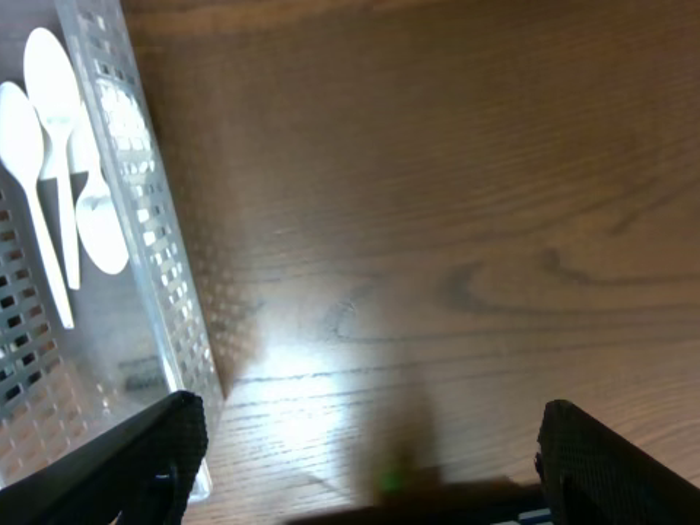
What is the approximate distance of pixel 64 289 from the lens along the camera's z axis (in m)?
0.344

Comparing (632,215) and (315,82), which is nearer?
(315,82)

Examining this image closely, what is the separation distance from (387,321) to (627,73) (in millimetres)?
243

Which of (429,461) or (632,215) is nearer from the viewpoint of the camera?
(632,215)

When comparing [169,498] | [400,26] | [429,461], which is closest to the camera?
[169,498]

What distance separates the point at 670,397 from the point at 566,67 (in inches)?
10.76

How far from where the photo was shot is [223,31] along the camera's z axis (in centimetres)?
31.0

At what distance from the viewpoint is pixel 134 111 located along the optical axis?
29.6 cm

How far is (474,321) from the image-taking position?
35.7 cm

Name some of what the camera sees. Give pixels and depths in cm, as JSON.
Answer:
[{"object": "bin", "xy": [8, 277], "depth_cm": 31.6}]

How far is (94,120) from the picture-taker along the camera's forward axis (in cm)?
23.5

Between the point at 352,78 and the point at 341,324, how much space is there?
0.175 m

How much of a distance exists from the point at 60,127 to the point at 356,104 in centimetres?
19.4

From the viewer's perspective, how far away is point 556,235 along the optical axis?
1.122 ft

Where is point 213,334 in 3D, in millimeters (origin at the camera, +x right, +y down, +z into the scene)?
(-101, 54, 358)

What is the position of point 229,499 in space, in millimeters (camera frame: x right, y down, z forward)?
(-98, 194, 390)

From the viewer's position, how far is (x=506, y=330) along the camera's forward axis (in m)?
0.358

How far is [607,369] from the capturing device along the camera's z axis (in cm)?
36.6
